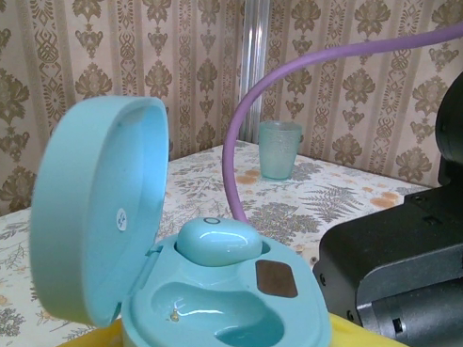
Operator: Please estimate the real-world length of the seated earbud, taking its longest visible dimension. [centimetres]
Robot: 2.1
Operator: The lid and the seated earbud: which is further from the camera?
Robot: seated earbud
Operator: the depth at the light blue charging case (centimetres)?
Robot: 7.3
